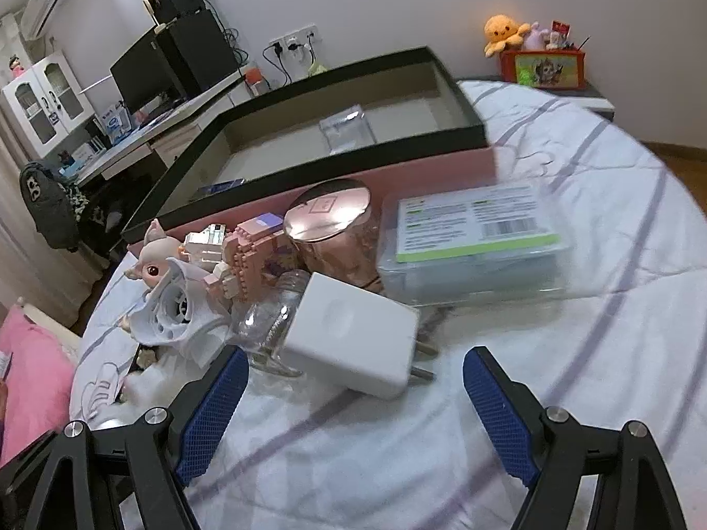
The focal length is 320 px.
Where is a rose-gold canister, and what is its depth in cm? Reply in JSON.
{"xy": [332, 226], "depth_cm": 14.4}
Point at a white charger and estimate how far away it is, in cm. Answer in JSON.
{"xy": [349, 336], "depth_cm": 11.7}
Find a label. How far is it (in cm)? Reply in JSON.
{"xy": [494, 218], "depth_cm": 13.2}
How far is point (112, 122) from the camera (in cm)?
162.8
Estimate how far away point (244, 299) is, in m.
0.164
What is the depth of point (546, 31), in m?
0.756
